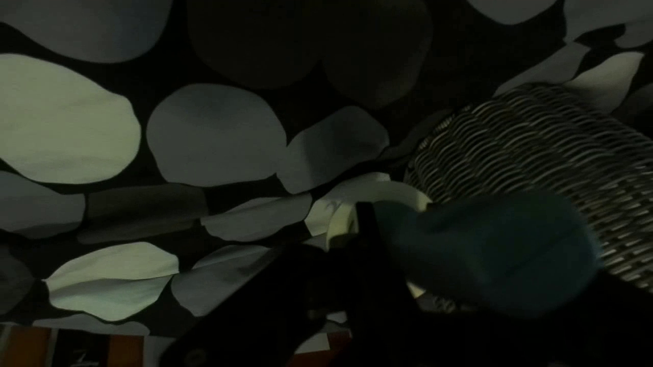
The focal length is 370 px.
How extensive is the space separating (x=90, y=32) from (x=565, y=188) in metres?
0.295

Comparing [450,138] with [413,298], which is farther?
[450,138]

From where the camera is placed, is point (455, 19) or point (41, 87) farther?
point (455, 19)

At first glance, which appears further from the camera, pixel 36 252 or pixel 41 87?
pixel 36 252

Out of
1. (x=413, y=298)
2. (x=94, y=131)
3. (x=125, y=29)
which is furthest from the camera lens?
(x=94, y=131)

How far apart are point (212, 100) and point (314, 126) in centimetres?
7.6

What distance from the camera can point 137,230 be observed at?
1.038 feet

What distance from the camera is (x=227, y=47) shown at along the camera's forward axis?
0.213 meters

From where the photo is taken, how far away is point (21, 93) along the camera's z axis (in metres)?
0.208

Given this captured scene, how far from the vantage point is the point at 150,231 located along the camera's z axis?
32.3 cm

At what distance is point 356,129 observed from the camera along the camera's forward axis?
0.964 ft

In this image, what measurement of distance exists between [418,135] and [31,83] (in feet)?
0.875

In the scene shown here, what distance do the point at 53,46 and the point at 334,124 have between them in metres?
0.172

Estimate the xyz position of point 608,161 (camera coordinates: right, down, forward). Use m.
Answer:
(0.187, -0.015, 0.251)

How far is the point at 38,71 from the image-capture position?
0.199 meters

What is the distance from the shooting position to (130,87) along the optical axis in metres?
0.217

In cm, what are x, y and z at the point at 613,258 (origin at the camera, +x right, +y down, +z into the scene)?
(16.4, 4.3, 21.5)

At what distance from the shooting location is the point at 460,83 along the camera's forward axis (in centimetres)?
28.7

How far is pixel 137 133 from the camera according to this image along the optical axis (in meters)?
0.243

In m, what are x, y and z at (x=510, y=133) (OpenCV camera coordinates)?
(0.140, -0.039, 0.287)

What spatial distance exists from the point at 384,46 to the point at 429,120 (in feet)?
0.299

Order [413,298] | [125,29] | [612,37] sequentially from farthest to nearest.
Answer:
[612,37], [125,29], [413,298]

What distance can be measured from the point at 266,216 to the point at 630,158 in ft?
0.921
